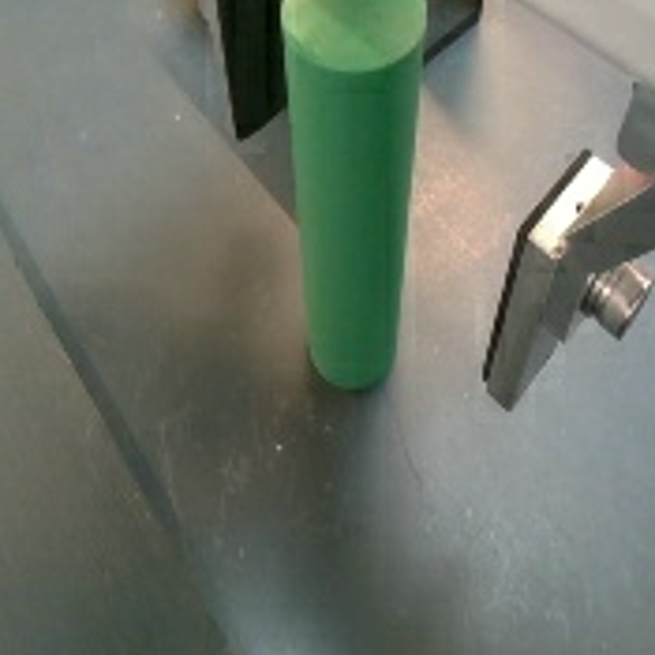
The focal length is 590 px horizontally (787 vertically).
Find the distance between the spot at [278, 454] and the camera. Answer: The spot at [278, 454] sits about 192 mm away.
I need to know: is the spot at [436, 593] over 300 mm from the camera? Answer: Nope.
Estimate the camera's range to the spot at [488, 499]. Answer: Roughly 183 mm from the viewpoint.
I want to know how far the spot at [166, 391] is from the camera. Answer: Looks like 204 mm.
Which is the closer of the two, the spot at [50, 290] or the spot at [353, 368]? Answer: It looks like the spot at [353, 368] is nearer.
